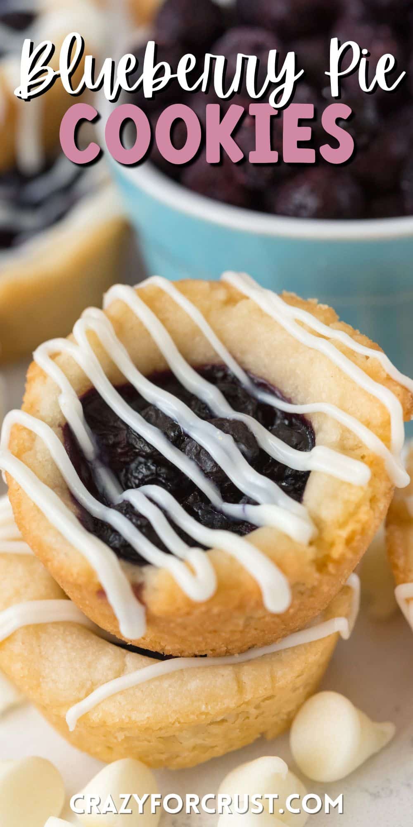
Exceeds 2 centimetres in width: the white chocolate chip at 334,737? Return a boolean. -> false
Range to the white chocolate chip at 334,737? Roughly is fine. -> 16 centimetres
